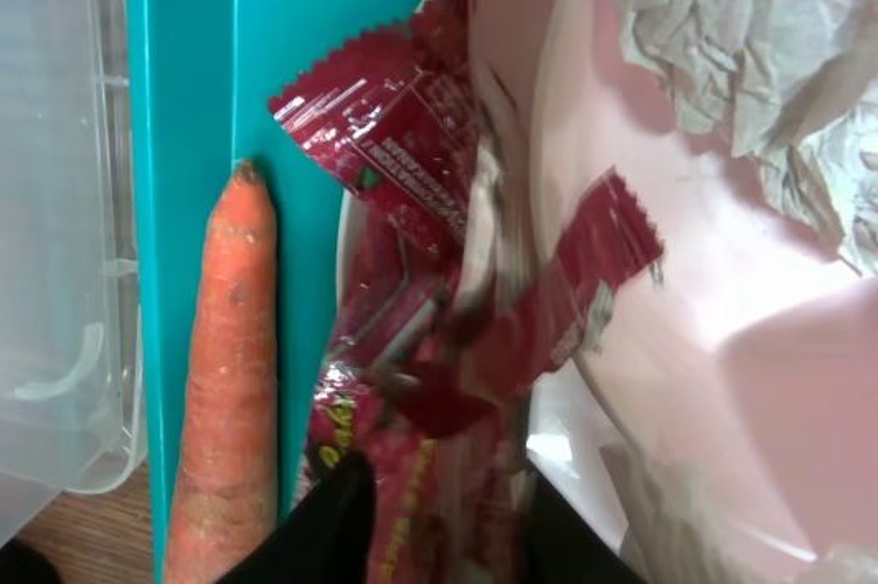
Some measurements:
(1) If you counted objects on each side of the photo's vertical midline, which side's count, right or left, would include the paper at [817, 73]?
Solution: Right.
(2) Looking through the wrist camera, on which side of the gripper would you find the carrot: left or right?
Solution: Left.
